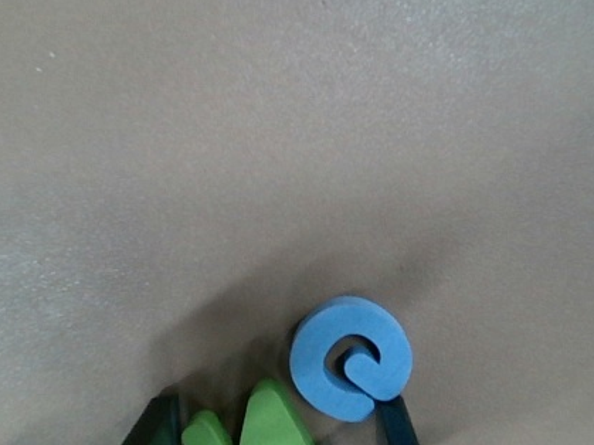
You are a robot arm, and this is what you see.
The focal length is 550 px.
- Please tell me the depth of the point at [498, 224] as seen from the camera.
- 14.3 centimeters
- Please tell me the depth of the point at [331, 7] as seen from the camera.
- 13.6 centimeters
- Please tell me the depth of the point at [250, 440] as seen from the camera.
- 14.7 centimeters
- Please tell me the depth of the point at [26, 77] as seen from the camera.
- 14.1 centimeters
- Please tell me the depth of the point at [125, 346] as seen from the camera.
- 15.2 centimeters
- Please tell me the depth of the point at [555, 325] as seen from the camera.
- 14.7 centimeters
